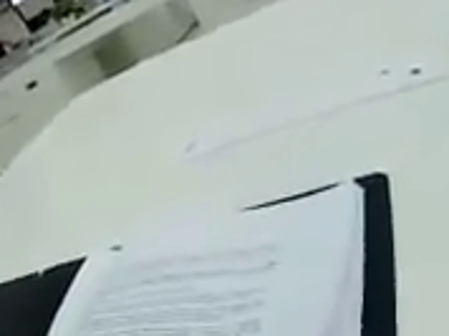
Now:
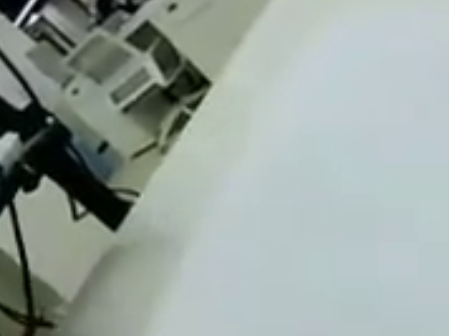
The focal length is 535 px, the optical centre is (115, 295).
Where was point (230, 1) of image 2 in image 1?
[32, 117]
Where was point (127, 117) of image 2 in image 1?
out of view
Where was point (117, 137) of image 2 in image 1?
out of view
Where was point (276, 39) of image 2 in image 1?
out of view
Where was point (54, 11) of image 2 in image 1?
out of view
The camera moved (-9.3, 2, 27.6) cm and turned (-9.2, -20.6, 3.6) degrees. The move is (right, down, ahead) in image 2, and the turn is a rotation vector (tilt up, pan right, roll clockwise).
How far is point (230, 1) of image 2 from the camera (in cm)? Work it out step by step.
Same point in image 1: (32, 117)
Lens distortion: too large to triangulate
Depth ~ 221.9 cm
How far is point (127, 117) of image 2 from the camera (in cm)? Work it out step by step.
Same point in image 1: out of view, so can't triangulate
Depth ~ 330.1 cm
